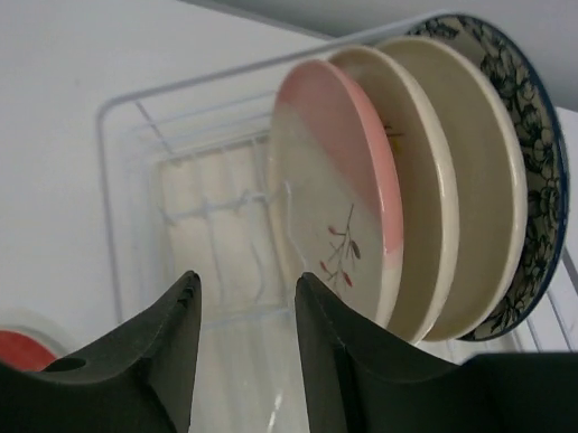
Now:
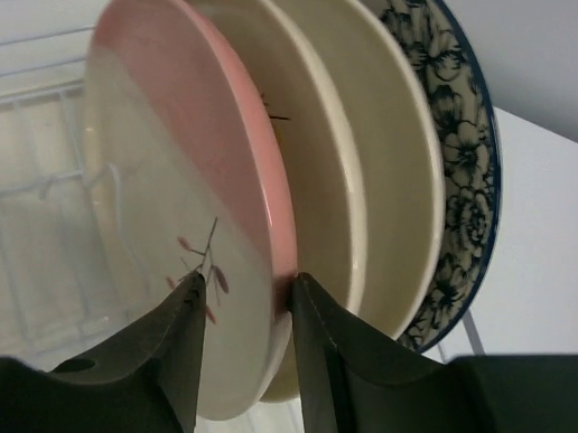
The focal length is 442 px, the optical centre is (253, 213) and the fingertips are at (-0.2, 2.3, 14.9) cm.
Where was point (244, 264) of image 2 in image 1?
[371, 235]
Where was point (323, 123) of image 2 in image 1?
[422, 135]
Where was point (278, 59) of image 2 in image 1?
[396, 96]
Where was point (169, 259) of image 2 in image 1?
[322, 245]
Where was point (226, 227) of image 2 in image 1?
[360, 211]
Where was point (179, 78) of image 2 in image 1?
[332, 114]
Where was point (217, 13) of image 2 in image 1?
[359, 72]
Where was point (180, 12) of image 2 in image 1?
[332, 74]
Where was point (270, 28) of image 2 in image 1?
[391, 76]
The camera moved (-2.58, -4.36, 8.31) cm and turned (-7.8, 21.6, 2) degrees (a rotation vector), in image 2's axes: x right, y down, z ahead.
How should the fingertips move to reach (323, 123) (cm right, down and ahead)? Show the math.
Same point in image 1: (422, 135)
Lens distortion: small
Corrected for the turn = (422, 135) rotated by (7.8, -21.6, -2) degrees = (246, 75)
Shift in x = 246 - 323 = -77 px
Pixels from centre = 246 - 253 = -7 px
Depth = (focal length · move right - pixels from centre · move ahead) / shift = (442 · (-2.58) - (-7) · 8.31) / (-77) = (-1140.36 - (-58.17)) / (-77) = -1082.19 / (-77) = 14.1 cm
Right of the camera = (x - centre x) · depth / focal length = (323 - 253) · 14.1 / 442 = 2.2 cm
Down from the camera = (y - centre y) · depth / focal length = (123 - 213) · 14.1 / 442 = -2.9 cm
Offset = (right, down, depth) - fingertips = (2.2, -2.9, 14.1) - (-0.2, 2.3, 14.9) = (2.4, -5.2, -0.8) cm
Would closing now pinch that exact spot? no
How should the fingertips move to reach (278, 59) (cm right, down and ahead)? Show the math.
Same point in image 1: (396, 96)
Lens distortion: small
Corrected for the turn = (396, 96) rotated by (7.8, -21.6, -2) degrees = (222, 33)
Shift in x = 222 - 278 = -56 px
Pixels from centre = 222 - 253 = -31 px
Depth = (focal length · move right - pixels from centre · move ahead) / shift = (442 · (-2.58) - (-31) · 8.31) / (-56) = (-1140.36 - (-257.61)) / (-56) = -882.75 / (-56) = 15.8 cm
Right of the camera = (x - centre x) · depth / focal length = (278 - 253) · 15.8 / 442 = 0.9 cm
Down from the camera = (y - centre y) · depth / focal length = (59 - 213) · 15.8 / 442 = -5.5 cm
Offset = (right, down, depth) - fingertips = (0.9, -5.5, 15.8) - (-0.2, 2.3, 14.9) = (1.1, -7.8, 0.9) cm
Would closing now pinch that exact spot? no
